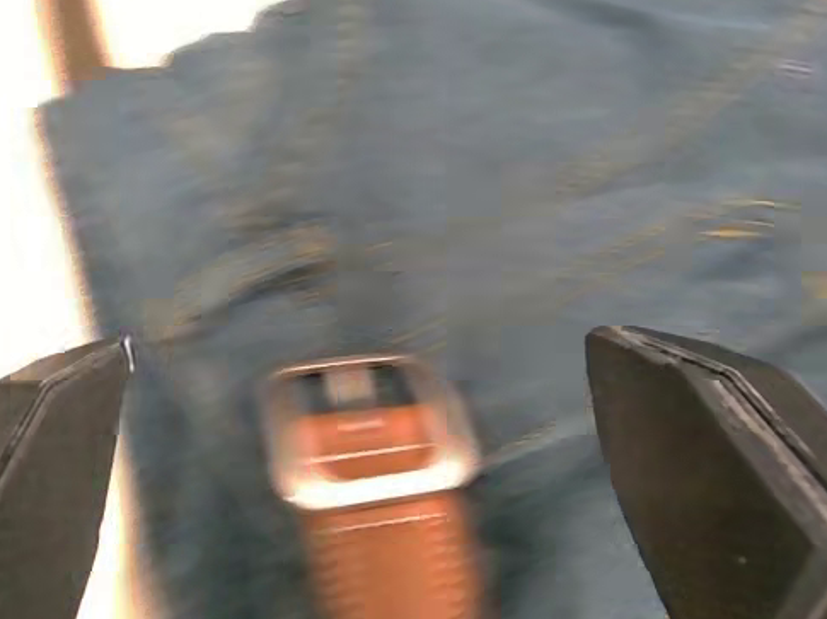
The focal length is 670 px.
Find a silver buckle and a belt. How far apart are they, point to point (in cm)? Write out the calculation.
Silver buckle: pixel (297, 478), depth ≈ 14.7 cm
Belt: pixel (374, 447), depth ≈ 15.3 cm
Gap across the image ≈ 1.8 cm
Depth gap = 15.3 - 14.7 = 0.6 cm
Distance = √(gap across the image² + depth gap²) = √(1.8² + 0.6²) = 1.9 cm
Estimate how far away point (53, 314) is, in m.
0.22
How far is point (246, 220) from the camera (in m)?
0.20
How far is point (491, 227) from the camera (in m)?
0.20
